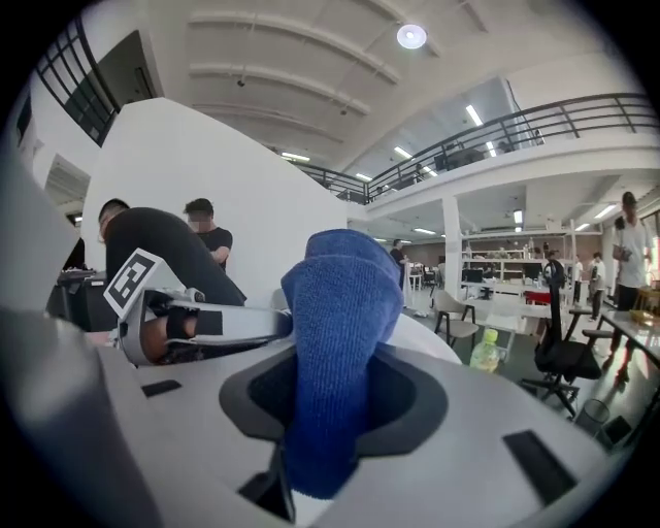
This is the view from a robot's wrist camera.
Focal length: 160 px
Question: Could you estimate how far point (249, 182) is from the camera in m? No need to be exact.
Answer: 1.6

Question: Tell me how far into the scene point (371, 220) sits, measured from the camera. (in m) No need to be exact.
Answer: 4.3

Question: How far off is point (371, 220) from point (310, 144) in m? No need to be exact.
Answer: 4.4

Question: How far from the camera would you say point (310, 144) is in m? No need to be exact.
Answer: 5.5

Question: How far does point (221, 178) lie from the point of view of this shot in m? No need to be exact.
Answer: 1.5

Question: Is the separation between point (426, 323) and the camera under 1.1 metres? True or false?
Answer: False.

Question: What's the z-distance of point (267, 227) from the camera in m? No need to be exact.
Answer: 1.8

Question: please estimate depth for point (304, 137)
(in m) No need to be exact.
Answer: 5.1

